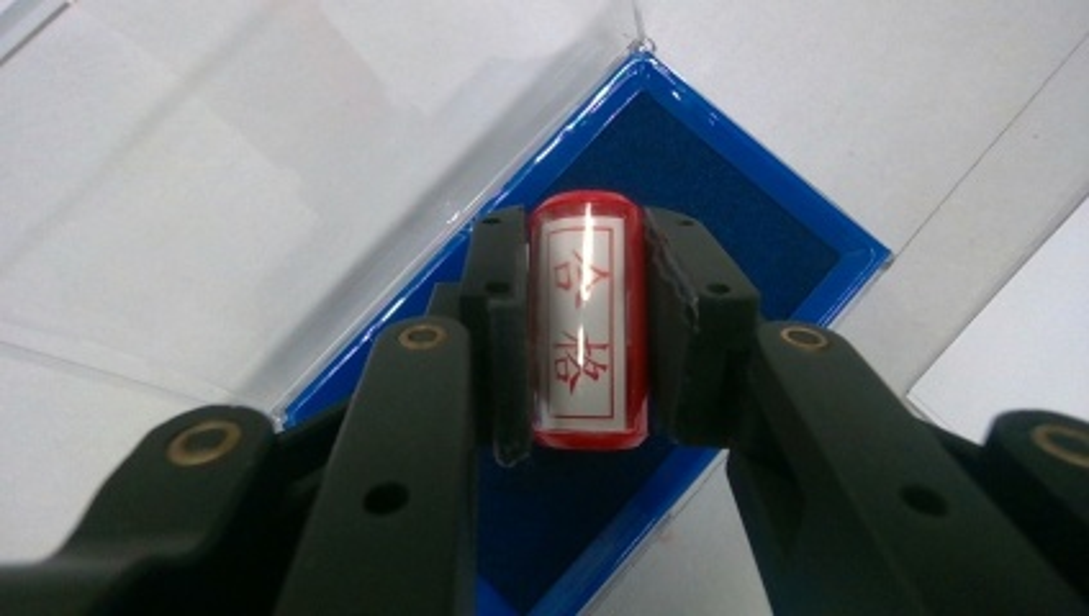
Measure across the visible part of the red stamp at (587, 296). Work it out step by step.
Real size: about 4.8 cm
Endpoints: (585, 191), (590, 447)
Size in pixels = sqrt((590 - 585)^2 + (447 - 191)^2) = 256 px
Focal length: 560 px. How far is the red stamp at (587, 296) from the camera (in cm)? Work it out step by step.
Depth = focal length * real size / size in pixels = 560 * 4.8 / 256 = 10.5 cm
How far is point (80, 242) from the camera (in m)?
0.156
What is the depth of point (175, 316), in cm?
15.3
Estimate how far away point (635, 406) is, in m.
0.102
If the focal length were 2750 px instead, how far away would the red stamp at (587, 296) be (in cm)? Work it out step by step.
Depth = focal length * real size / size in pixels = 2750 * 4.8 / 256 = 51.6 cm
